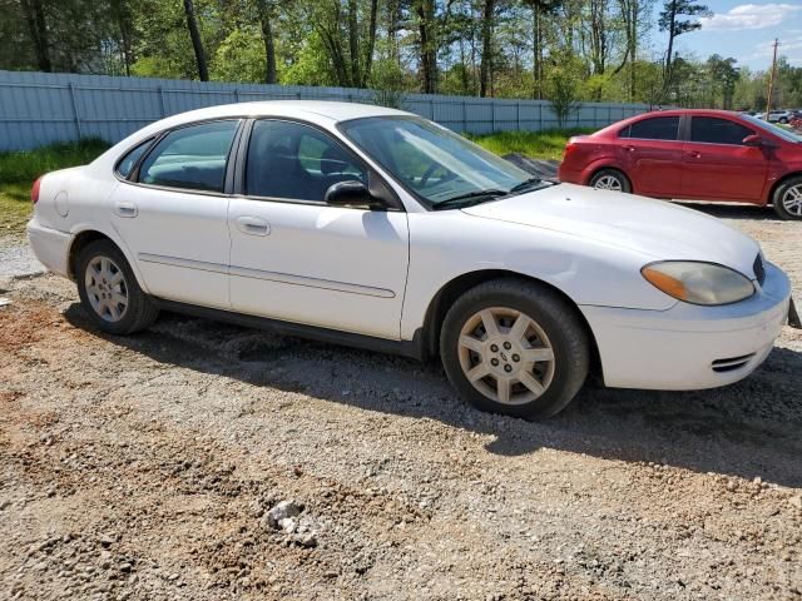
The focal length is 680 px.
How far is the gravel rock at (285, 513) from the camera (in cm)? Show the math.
Edges: (267, 525), (300, 503)
Physical span ≈ 15.8 cm
Apparent span = √((300 - 267)² + (525 - 503)²) = 40 px
Distance = focal length × physical span / apparent span = 680 × 15.8 / 40 = 268.6 cm
